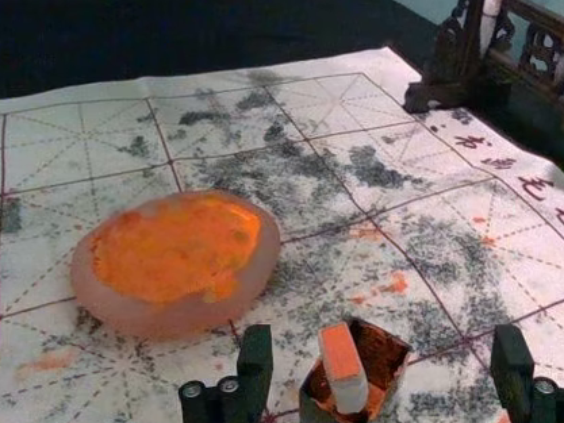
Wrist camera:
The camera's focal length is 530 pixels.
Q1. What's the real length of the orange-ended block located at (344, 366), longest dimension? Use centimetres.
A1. approximately 3.0 cm

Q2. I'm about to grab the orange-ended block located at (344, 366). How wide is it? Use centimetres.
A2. approximately 1.1 cm

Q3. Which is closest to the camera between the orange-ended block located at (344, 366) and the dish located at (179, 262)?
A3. the orange-ended block

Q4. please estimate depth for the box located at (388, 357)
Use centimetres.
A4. approximately 20.4 cm

